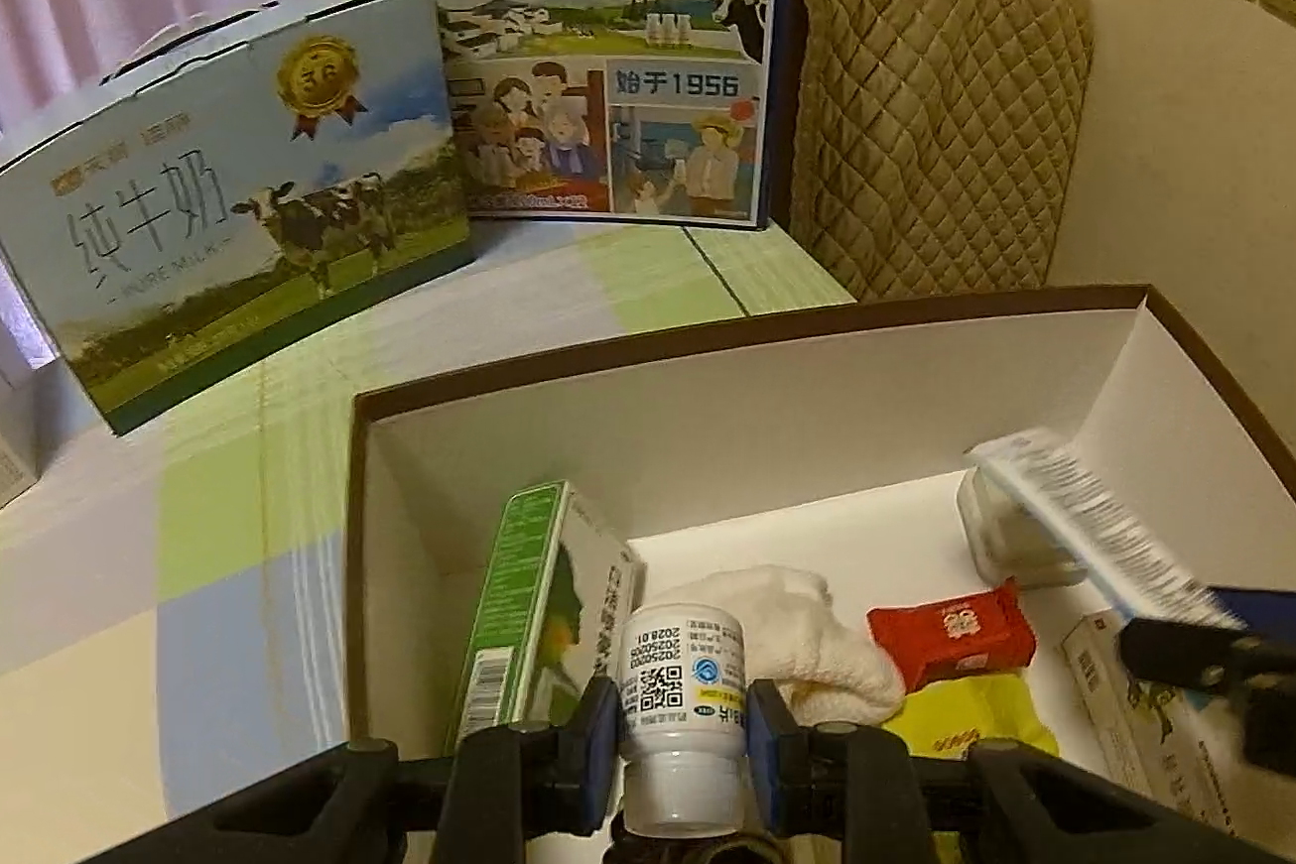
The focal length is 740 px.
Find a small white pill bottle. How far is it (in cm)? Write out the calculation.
Position in the image: (682, 661)
Opposite edges: (680, 603), (685, 837)
Size in the image = √((685 - 680)² + (837 - 603)²) = 234 px
Real size ≈ 4.8 cm
Distance from the camera = focal length · real size / size in the image = 740 · 4.8 / 234 = 15.2 cm
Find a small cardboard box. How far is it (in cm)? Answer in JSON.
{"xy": [262, 177], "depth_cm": 33.1}
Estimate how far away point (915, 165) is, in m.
0.615
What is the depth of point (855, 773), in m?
0.091
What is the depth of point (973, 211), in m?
0.697
